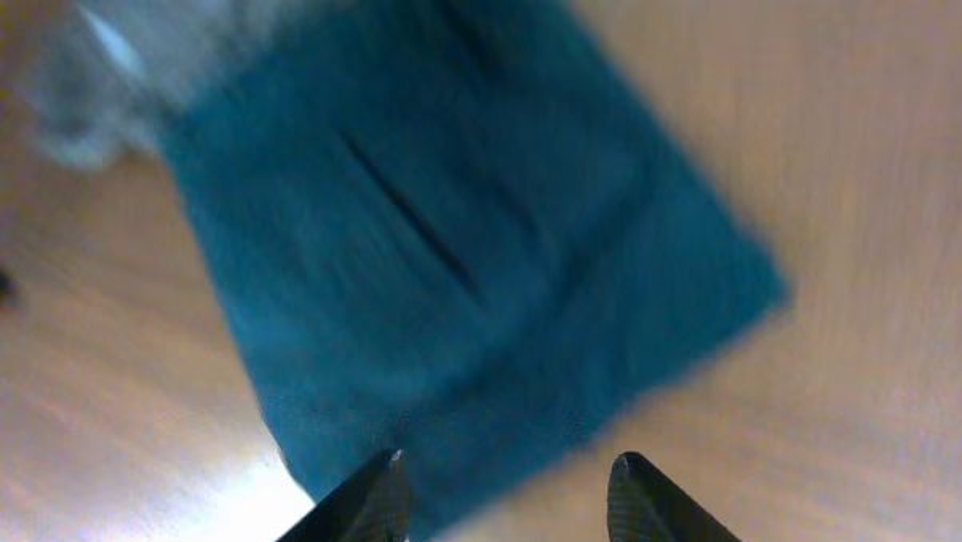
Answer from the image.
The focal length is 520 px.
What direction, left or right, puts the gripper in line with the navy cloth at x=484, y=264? left
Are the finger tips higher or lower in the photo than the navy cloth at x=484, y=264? lower
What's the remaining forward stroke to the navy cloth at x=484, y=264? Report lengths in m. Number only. 0.181
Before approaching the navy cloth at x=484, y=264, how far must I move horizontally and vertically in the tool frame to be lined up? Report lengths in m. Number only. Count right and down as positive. [-0.013, 0.032]
